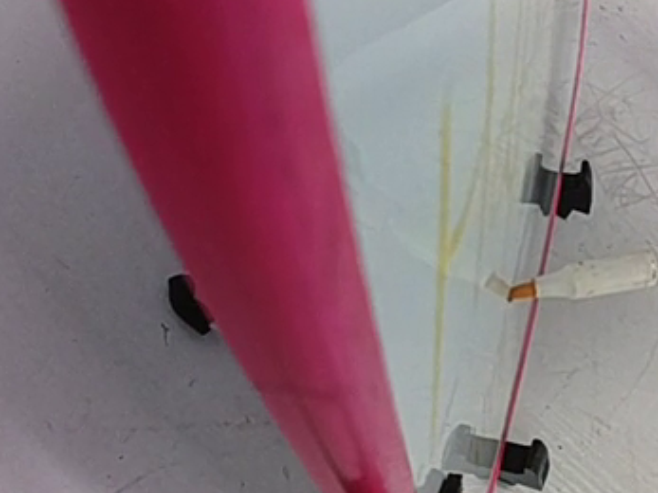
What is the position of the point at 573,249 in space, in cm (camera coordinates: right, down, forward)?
(13.6, 0.3, 34.4)

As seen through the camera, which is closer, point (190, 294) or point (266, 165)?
point (266, 165)

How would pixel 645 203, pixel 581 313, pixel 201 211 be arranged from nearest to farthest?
1. pixel 201 211
2. pixel 581 313
3. pixel 645 203

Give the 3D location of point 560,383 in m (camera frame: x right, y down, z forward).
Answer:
(0.112, 0.070, 0.300)

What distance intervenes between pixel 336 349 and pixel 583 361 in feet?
0.959

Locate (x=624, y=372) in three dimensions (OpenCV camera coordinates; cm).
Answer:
(15.6, 7.0, 31.6)

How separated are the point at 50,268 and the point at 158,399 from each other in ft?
0.223

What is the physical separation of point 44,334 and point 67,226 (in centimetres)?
4.8

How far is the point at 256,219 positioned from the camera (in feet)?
0.139

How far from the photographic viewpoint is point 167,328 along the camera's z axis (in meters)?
0.253

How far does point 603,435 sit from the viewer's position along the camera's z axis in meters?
0.294

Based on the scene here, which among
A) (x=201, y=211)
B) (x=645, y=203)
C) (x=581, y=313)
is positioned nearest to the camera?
(x=201, y=211)

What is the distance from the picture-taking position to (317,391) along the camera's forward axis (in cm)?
5.3

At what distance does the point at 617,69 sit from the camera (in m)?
0.445

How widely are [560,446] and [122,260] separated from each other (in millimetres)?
214

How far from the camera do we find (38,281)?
24.3 cm

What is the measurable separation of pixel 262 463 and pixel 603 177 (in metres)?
0.274

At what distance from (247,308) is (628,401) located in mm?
317

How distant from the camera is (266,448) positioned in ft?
0.801

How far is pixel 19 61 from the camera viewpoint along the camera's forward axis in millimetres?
282

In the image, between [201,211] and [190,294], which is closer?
[201,211]

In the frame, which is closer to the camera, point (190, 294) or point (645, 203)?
point (190, 294)

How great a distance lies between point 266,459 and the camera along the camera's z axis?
242mm
